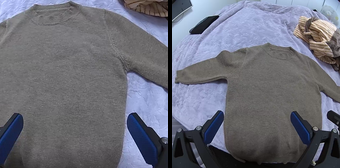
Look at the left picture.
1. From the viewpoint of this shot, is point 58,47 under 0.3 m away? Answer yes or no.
yes
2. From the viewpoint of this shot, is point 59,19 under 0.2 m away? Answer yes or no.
no
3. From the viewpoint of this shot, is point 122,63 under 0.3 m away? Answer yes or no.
yes
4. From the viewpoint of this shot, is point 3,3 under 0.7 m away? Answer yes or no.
yes
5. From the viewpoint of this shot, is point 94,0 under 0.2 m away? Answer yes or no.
no
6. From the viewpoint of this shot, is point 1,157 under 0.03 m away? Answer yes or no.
no
